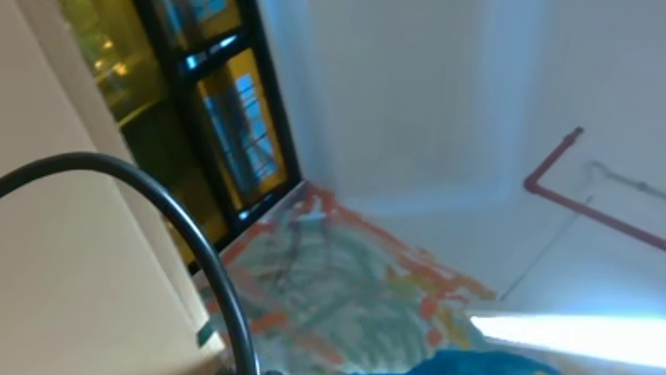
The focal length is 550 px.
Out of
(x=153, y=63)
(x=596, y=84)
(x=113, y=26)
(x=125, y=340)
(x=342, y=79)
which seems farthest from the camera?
(x=342, y=79)

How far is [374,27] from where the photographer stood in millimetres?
2454

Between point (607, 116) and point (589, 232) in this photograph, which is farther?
point (589, 232)

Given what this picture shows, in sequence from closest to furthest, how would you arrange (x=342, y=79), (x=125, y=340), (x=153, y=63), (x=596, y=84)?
(x=125, y=340)
(x=596, y=84)
(x=153, y=63)
(x=342, y=79)

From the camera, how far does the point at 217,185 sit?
10.485 ft

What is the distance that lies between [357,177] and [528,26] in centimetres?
131.0

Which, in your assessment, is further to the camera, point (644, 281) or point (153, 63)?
point (153, 63)

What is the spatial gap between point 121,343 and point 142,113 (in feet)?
6.55

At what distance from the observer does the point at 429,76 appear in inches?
97.05

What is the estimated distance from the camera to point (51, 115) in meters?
0.56

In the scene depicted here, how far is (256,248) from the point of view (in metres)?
3.21

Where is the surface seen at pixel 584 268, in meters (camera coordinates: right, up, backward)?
(1.091, -0.358, -2.561)

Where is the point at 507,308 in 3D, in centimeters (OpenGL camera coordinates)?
(83.6, -59.5, -279.3)

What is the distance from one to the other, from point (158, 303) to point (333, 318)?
2.05 meters

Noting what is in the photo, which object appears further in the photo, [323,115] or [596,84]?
[323,115]

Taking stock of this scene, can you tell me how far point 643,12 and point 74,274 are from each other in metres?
1.89

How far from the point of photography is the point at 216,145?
304.6cm

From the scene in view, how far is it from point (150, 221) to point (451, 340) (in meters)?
2.19

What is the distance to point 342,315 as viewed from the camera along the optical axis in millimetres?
2828

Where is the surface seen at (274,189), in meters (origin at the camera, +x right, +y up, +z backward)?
(-0.387, -0.012, -3.540)

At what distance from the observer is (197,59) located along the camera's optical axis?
2714mm

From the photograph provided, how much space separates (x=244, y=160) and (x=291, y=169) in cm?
35.0

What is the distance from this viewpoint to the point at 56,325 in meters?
0.69
